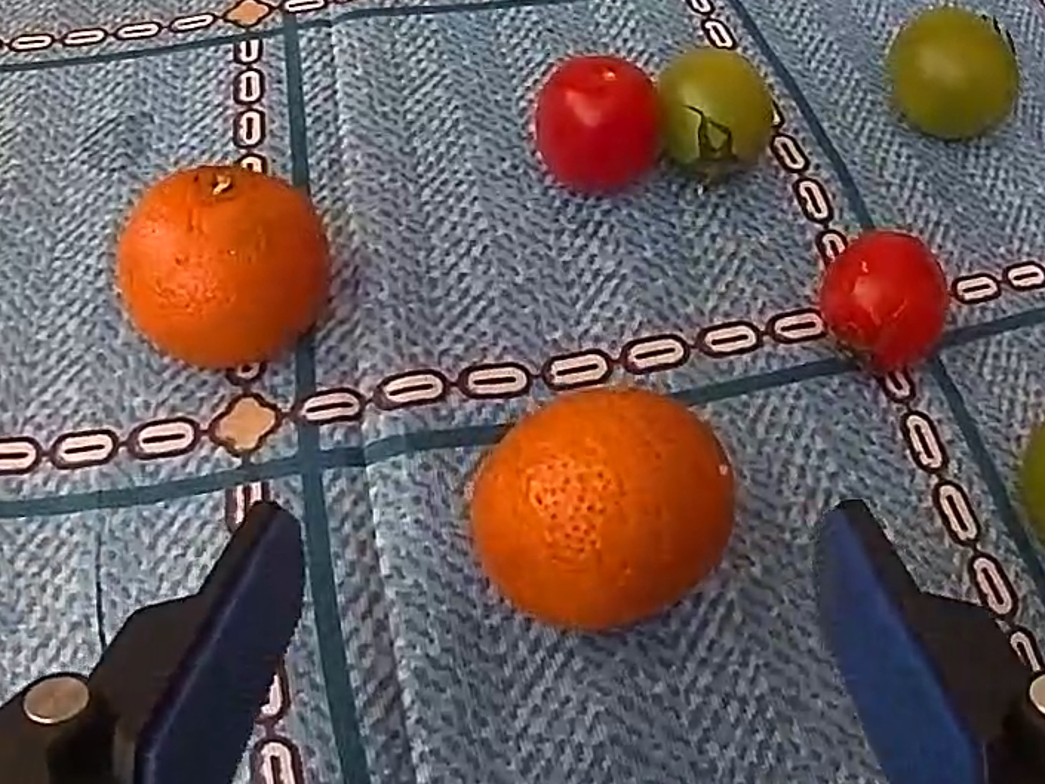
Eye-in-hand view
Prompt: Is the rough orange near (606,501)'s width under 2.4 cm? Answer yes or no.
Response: No.

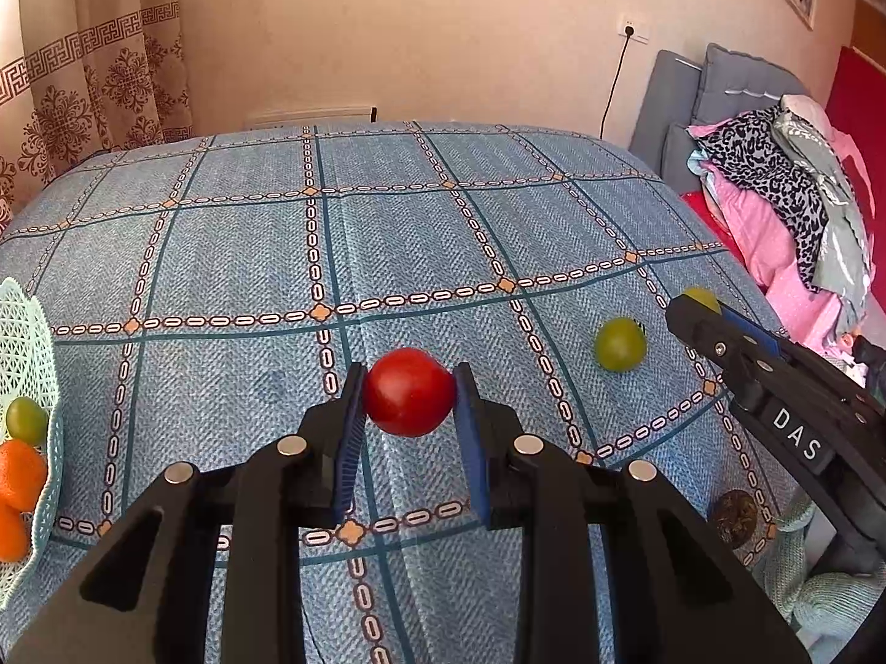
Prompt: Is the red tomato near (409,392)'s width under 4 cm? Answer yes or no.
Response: Yes.

